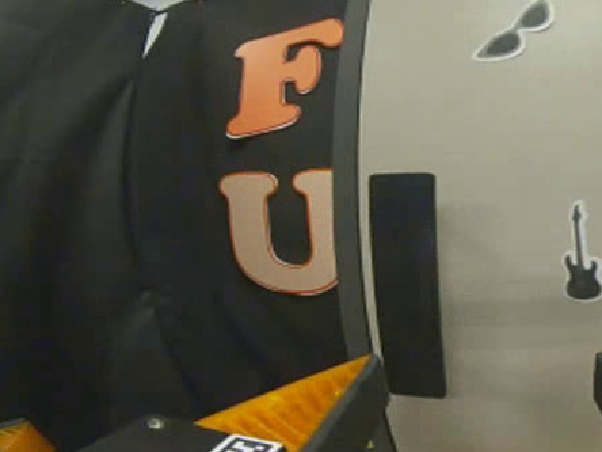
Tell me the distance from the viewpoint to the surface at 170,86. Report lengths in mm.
855 millimeters

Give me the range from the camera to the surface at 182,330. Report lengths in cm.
78.9 centimeters

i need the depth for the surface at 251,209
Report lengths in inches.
35.3 inches

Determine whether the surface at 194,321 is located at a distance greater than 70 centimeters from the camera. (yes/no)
yes

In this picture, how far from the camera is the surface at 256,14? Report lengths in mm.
812 millimeters

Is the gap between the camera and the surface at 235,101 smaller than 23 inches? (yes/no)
no

